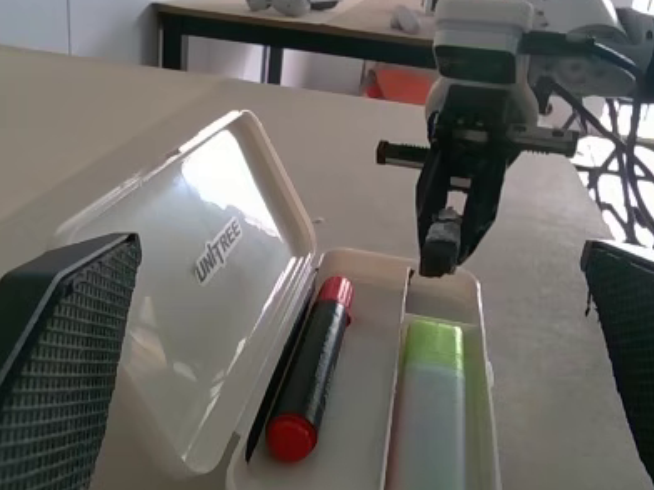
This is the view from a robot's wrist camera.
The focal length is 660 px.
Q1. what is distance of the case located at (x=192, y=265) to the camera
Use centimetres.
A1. It's about 23.7 centimetres away.

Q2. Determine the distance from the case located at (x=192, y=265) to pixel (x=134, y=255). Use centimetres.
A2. It's about 13.6 centimetres.

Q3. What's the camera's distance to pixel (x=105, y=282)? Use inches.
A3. Around 3.5 inches.

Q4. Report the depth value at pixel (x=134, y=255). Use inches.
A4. That's 4.0 inches.

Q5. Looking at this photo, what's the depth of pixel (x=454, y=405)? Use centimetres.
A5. 27.4 centimetres or so.

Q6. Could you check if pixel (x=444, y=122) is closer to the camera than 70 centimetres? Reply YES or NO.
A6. YES

